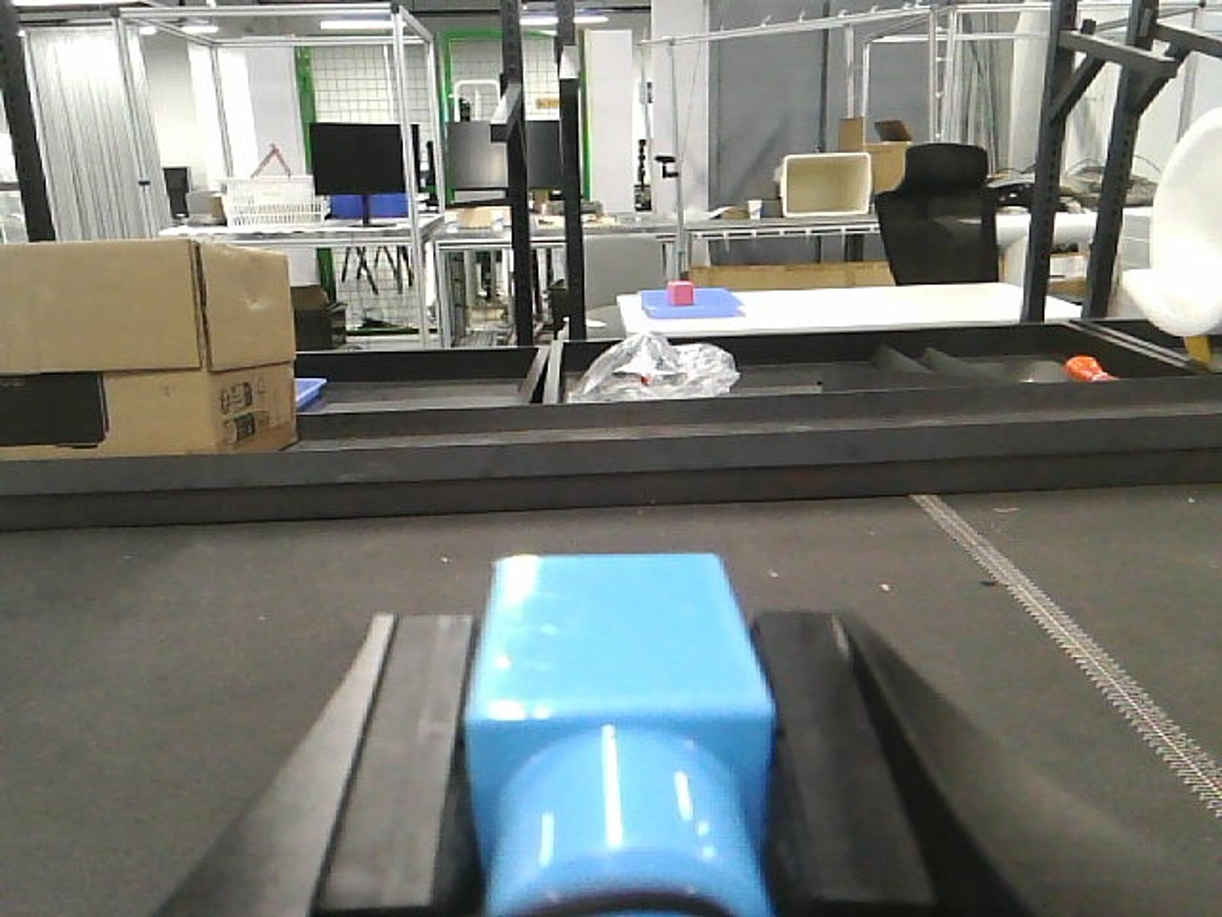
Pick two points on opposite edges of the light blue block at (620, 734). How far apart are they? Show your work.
Real size ≈ 2.8 cm
Edges: (466, 733), (772, 735)
Apparent size = √((772 - 466)² + (735 - 733)²) = 306 px
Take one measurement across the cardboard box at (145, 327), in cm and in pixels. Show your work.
Real size ≈ 21.3 cm
Edges: (143, 242), (149, 454)
Apparent size = √((149 - 143)² + (454 - 242)²) = 212 px
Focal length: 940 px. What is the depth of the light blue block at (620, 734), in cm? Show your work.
Distance from the camera = focal length × real size / apparent size = 940 × 2.8 / 306 = 8.6 cm
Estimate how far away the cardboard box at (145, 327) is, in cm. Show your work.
Distance from the camera = focal length × real size / apparent size = 940 × 21.3 / 212 = 94.4 cm
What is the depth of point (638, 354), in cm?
171.3
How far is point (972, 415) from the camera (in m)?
1.230
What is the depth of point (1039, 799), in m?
0.083
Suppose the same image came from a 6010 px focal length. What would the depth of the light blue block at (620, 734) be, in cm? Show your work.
Distance from the camera = focal length × real size / apparent size = 6010 × 2.8 / 306 = 55.0 cm
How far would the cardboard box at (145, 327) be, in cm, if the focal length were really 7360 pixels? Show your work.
Distance from the camera = focal length × real size / apparent size = 7360 × 21.3 / 212 = 739.5 cm
